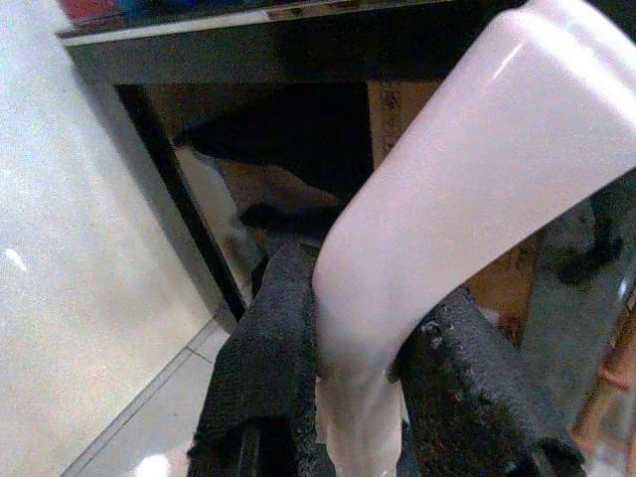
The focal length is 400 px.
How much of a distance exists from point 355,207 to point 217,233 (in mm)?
892

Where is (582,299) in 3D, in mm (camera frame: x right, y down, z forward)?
(253, 60, 380)

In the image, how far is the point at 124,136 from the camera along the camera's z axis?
656 millimetres

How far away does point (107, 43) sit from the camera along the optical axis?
1.728 ft

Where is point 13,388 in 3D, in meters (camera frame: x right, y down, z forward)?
(-0.525, 0.259, 0.680)

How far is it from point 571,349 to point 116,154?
762 mm

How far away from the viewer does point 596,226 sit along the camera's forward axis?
33.1cm

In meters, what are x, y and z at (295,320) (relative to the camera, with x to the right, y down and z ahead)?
(-0.004, 0.013, 0.063)

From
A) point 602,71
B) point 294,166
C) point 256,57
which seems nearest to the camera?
point 602,71

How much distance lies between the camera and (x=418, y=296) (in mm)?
65

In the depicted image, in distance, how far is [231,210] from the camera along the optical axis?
941 millimetres

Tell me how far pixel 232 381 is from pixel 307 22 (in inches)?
14.26

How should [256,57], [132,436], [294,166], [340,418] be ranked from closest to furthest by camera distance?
1. [340,418]
2. [256,57]
3. [294,166]
4. [132,436]

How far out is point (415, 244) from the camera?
62 mm

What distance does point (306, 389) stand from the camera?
5.8 centimetres

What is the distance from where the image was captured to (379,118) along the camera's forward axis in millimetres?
486

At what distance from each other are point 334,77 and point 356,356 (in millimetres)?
342

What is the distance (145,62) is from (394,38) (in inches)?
13.58

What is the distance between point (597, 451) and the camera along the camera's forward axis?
0.631m

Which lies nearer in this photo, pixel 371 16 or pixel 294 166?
pixel 371 16

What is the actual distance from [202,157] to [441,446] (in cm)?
84.1

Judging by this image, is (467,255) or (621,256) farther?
(621,256)

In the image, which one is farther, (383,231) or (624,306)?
(624,306)
